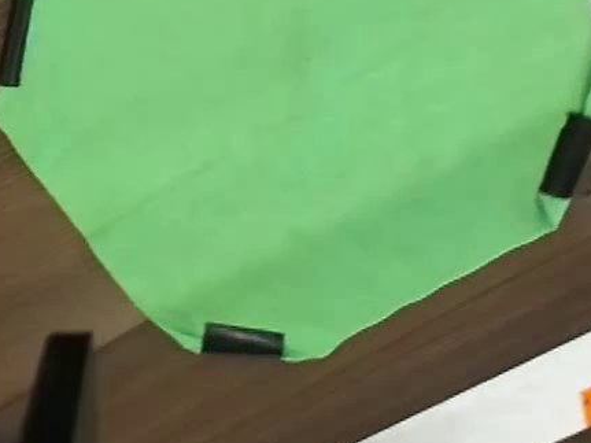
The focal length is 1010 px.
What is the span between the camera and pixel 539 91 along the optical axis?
0.538 m

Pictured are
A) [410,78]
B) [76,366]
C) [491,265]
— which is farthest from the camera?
[491,265]

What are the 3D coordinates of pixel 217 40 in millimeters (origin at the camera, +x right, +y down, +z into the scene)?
(-39, -88, 491)

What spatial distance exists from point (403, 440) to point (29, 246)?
1.048 meters

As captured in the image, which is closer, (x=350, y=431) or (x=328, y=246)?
(x=328, y=246)

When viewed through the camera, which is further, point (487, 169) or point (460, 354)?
point (460, 354)

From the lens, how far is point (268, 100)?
20.19 inches

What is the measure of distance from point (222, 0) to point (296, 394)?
251 millimetres

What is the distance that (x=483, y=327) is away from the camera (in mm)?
614

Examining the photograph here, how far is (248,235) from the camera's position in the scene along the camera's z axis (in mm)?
549

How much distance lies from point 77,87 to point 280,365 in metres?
0.213

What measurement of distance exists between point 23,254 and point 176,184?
0.092 metres

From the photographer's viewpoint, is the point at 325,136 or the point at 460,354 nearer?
the point at 325,136

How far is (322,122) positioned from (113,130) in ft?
0.354

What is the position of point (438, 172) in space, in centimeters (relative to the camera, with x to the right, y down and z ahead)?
(7.6, -2.6, 55.1)

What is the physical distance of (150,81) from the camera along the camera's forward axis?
0.495 metres

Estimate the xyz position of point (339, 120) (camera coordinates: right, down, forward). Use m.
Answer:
(0.022, -0.052, 0.525)

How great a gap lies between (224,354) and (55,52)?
206 millimetres

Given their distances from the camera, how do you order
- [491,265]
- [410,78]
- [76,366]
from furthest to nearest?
[491,265]
[410,78]
[76,366]

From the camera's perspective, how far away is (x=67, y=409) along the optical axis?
12.6 cm

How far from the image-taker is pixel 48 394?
0.427 ft

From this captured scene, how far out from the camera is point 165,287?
1.823 feet

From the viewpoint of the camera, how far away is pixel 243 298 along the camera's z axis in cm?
56.9
